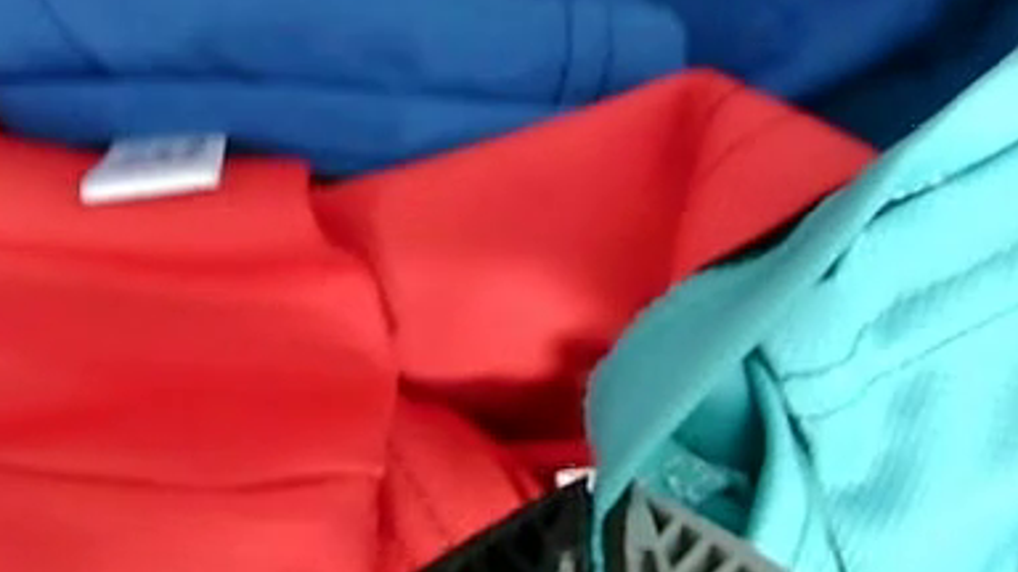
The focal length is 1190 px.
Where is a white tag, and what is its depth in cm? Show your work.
Pixel: (139, 168)
Edge pixels: (86, 173), (224, 161)
Apparent size = sqrt((224 - 86)^2 + (173 - 161)^2) = 139 px
True size: about 1.5 cm
Distance = focal length * true size / apparent size = 1190 * 1.5 / 139 = 12.8 cm
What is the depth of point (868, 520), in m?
0.157
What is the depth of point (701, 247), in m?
0.150
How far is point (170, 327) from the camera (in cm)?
13.8
